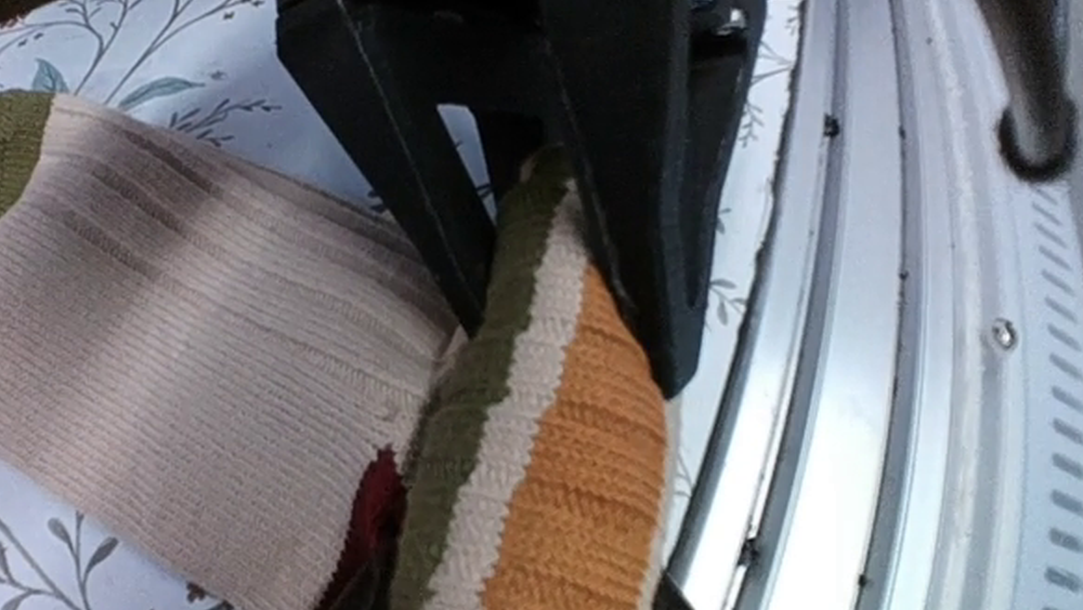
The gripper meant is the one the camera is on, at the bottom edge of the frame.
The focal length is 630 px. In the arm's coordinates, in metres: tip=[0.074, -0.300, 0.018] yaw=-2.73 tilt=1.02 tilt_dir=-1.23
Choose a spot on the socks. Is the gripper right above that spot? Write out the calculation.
Socks: pixel (164, 387)
Going straight down, the gripper lands at: (512, 587)
Offset right in the image ≈ -0.069 m
Offset up in the image ≈ 0.032 m
Image right, in the arm's axes = (cos(yaw), sin(yaw)) = (cos(-2.73), sin(-2.73)) = (-0.916, -0.400)
Image up, in the arm's axes = (-sin(yaw), cos(yaw)) = (0.400, -0.916)
Move = offset right · image right + offset up · image up = -0.069 · (-0.916, -0.400) + 0.032 · (0.400, -0.916) = (0.076, -0.002) m
Target = tip + move = (0.074, -0.300) + (0.076, -0.002) = (0.150, -0.302) m
Length of the move = √(0.076² + (-0.002)²) = 0.076 m
Lined up (within 0.02 m)? 0.076 ≥ 0.02, so no
